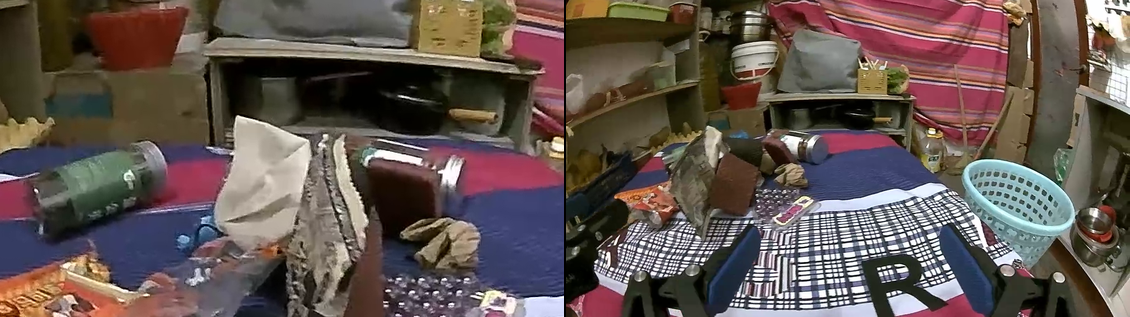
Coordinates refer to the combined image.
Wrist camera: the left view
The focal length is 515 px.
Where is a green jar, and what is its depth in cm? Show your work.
Location: (100, 188)
Edge pixels: (87, 156), (110, 217)
Size in the image = √((110 − 87)² + (217 − 156)²) = 65 px
Real size ≈ 5.8 cm
Depth = focal length × real size ÷ size in the image = 515 × 5.8 ÷ 65 = 46.0 cm
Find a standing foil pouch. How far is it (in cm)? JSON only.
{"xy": [319, 267], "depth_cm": 21.7}
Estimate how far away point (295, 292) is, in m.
0.255
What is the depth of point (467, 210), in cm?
46.7
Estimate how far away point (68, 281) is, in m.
0.317
